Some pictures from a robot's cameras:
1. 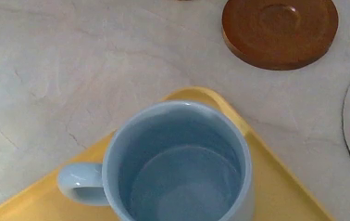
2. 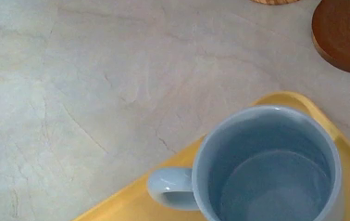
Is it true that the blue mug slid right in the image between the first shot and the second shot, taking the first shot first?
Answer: Yes.
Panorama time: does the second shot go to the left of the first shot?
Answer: Yes.
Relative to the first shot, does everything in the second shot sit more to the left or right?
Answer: Right.
